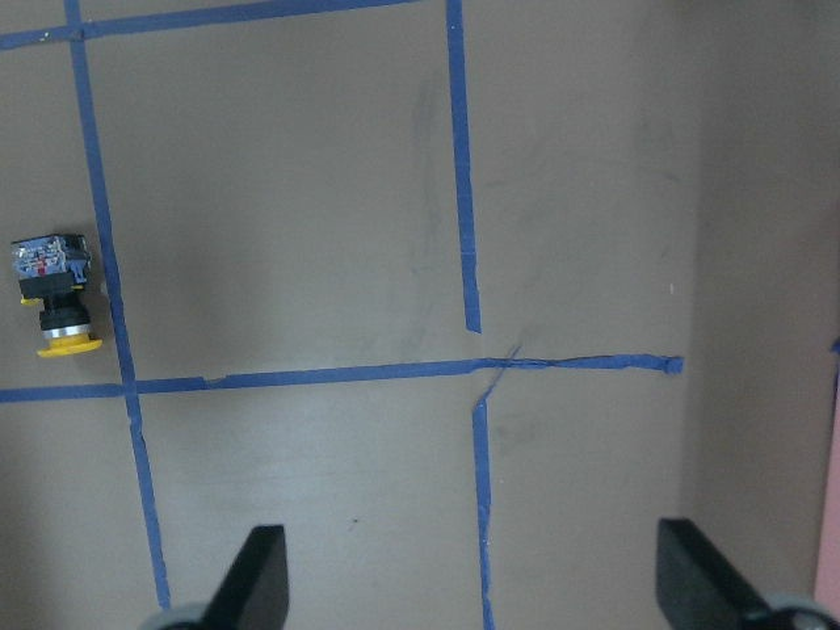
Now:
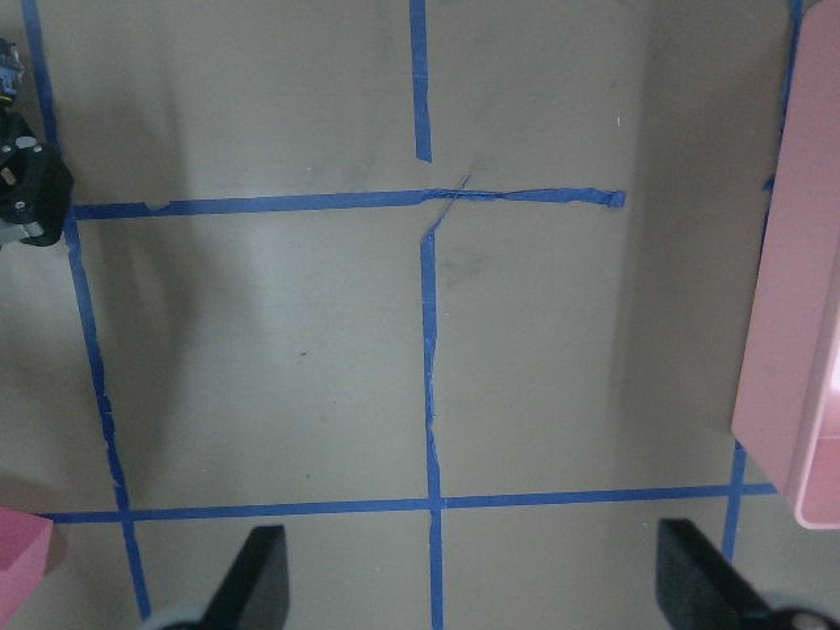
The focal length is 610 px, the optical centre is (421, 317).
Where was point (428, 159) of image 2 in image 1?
[478, 330]
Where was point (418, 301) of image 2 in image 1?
[471, 468]
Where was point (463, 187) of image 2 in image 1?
[514, 356]
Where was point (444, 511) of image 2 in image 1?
out of view
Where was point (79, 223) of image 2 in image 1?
[141, 397]
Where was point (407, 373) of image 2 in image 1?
[461, 540]
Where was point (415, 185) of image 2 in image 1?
[465, 355]
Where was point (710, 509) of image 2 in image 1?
out of view
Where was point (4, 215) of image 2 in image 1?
moved
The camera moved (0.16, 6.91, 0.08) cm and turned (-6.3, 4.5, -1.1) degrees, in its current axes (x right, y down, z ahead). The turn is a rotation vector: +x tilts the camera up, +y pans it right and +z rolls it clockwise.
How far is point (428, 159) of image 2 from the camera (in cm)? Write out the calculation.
Match in image 1: (478, 330)
Lens distortion: small
With the camera's turn undone = (478, 330) rotated by (6.3, -4.5, 1.1) degrees = (430, 263)
Shift in y = 263 − 159 = 104 px
Pixels from centre = 263 − 317 = -54 px
Depth = (focal length × move down − pixels from centre × move ahead) / shift = (610 × 6.91 − (-54) × 0.08) / 104 = (4215.1 − (-4.32)) / 104 = 4219.42 / 104 = 40.6 cm
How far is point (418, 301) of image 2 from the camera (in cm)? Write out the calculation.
Match in image 1: (471, 468)
Lens distortion: small
With the camera's turn undone = (471, 468) rotated by (6.3, -4.5, 1.1) degrees = (420, 398)
Shift in y = 398 − 301 = 97 px
Pixels from centre = 398 − 317 = 81 px
Depth = (focal length × move down − pixels from centre × move ahead) / shift = (610 × 6.91 − 81 × 0.08) / 97 = (4215.1 − 6.48) / 97 = 4208.62 / 97 = 43.4 cm
